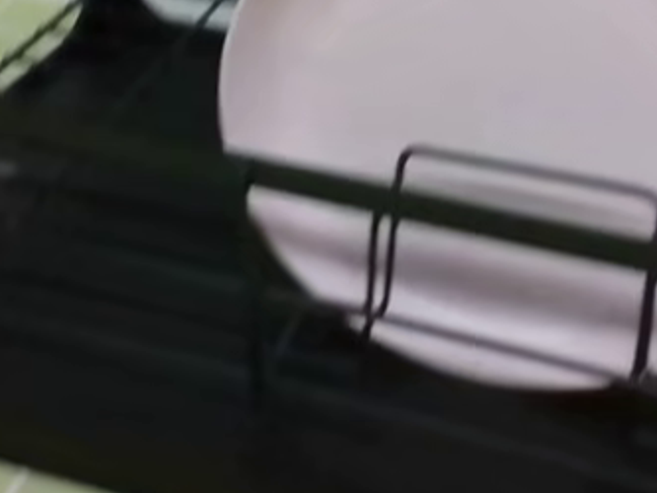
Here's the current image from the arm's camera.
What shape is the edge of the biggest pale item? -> Curved, like part of a circle
Can you tell how far the pale pink plate seen at (527, 101) is from the camera, in inches? Format: JSON -> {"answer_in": 14.5}
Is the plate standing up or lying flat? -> Standing up on its edge
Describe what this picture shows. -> A blurry close-up shows a pale pinkish plate held in a dark wire rack, with a black tray-like surface beneath and to the left.
